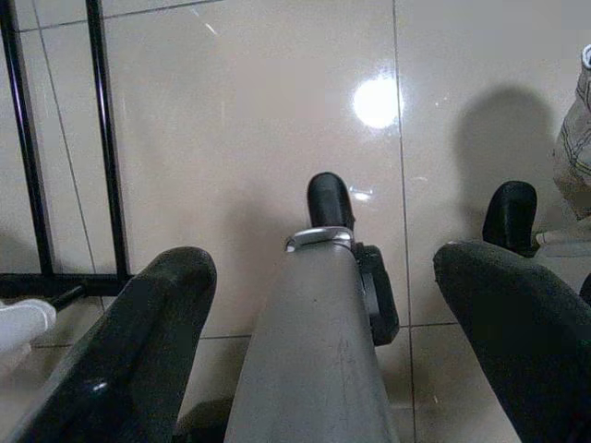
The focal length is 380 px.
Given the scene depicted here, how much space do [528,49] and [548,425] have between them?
24.94 inches

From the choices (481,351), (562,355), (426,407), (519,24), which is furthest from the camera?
(426,407)

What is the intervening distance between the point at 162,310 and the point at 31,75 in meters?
0.73

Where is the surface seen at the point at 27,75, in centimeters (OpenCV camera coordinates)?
(-44.5, -24.2, 61.1)

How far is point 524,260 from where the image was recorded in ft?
0.27

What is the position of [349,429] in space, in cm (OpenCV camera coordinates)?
(1.7, 7.0, 12.7)

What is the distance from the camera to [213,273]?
0.10 meters

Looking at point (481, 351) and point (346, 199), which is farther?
point (346, 199)

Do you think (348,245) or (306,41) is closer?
(348,245)

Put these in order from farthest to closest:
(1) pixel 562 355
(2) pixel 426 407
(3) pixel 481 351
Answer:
(2) pixel 426 407 → (3) pixel 481 351 → (1) pixel 562 355

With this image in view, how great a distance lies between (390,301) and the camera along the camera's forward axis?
11.01 inches

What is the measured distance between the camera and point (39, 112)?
24.46 inches

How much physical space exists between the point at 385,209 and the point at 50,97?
0.58m

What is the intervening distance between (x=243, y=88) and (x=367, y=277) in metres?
0.43

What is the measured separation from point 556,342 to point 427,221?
1.877 ft

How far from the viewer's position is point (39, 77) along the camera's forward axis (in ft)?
2.00

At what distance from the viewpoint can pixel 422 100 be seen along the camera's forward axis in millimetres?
574

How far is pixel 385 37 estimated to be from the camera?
0.56 meters

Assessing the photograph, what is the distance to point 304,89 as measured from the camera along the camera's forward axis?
1.940 ft

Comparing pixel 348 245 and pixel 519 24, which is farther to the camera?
pixel 519 24

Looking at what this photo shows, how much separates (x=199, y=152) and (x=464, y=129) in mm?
423

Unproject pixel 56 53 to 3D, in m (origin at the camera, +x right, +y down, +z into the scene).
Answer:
(-0.390, -0.272, 0.600)

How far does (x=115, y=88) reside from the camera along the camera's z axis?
0.61 meters
